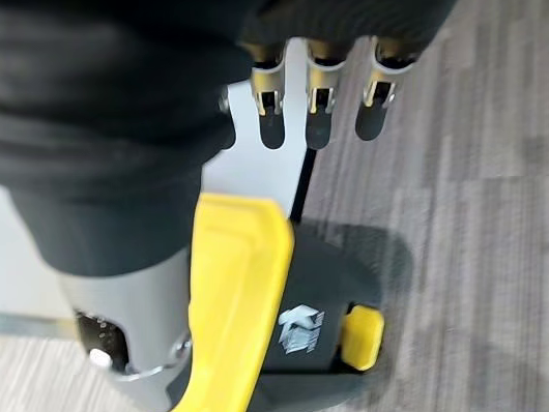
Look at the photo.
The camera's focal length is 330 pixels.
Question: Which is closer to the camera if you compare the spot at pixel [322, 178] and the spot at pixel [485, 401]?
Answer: Between the spot at pixel [485, 401] and the spot at pixel [322, 178], the nearer to the camera turns out to be the spot at pixel [485, 401].

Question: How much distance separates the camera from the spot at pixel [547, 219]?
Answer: As far as I can tell, the spot at pixel [547, 219] is 55.8 cm from the camera.

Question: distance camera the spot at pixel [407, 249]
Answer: Looking through the camera, the spot at pixel [407, 249] is about 67.4 cm away.

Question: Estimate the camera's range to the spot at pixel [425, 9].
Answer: The camera's distance to the spot at pixel [425, 9] comes out to 5.9 cm.

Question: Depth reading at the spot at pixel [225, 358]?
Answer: In camera coordinates, the spot at pixel [225, 358] has a depth of 36.2 cm.

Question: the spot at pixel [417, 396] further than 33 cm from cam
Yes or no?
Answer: yes

